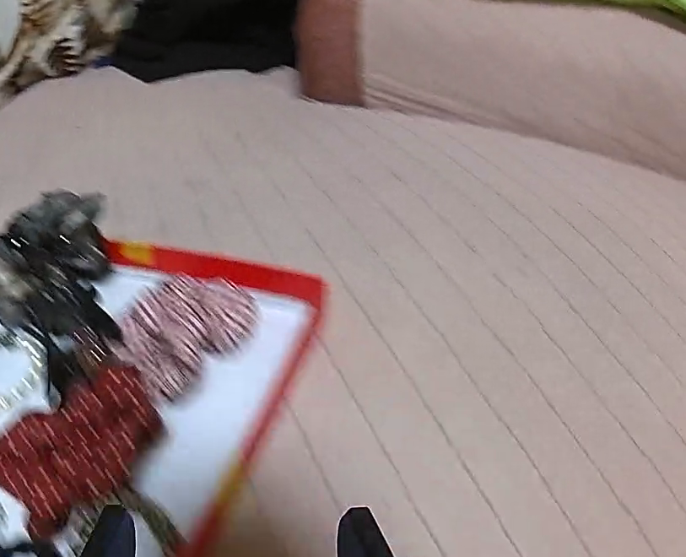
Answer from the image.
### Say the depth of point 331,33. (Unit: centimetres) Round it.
60 centimetres

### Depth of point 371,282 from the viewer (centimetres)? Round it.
34 centimetres

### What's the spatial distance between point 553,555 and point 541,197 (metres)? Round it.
0.31 metres

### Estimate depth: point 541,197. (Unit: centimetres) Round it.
43 centimetres

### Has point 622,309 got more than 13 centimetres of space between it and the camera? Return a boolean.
True

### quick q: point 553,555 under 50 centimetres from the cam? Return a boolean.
True

